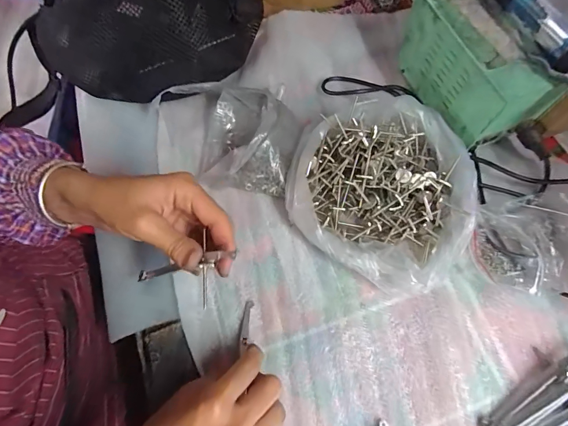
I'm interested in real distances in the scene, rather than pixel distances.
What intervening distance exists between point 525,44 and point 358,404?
0.35 meters

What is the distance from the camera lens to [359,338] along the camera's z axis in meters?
0.32

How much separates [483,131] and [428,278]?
0.524ft

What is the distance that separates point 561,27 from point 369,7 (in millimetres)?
251

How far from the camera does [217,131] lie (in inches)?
15.53

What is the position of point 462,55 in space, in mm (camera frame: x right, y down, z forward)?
(168, -148, 325)

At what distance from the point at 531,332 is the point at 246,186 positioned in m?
0.31

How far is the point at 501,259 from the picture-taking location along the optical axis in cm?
33.7

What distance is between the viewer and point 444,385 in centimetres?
30.4

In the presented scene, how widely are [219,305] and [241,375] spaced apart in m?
0.09

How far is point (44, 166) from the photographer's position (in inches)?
11.33

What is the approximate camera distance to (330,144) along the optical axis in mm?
365

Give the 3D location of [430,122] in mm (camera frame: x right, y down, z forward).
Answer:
(149, -91, 351)

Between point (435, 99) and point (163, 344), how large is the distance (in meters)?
0.38

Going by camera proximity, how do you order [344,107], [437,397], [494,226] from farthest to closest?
[344,107]
[494,226]
[437,397]

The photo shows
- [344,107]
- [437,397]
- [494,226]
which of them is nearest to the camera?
[437,397]

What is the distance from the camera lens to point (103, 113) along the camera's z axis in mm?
400

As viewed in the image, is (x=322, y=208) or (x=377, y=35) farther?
(x=377, y=35)

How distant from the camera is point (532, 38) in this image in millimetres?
306

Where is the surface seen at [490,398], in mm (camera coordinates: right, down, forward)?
(180, 162, 300)

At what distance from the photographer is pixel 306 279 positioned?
34.0cm

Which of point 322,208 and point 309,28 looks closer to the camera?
point 322,208
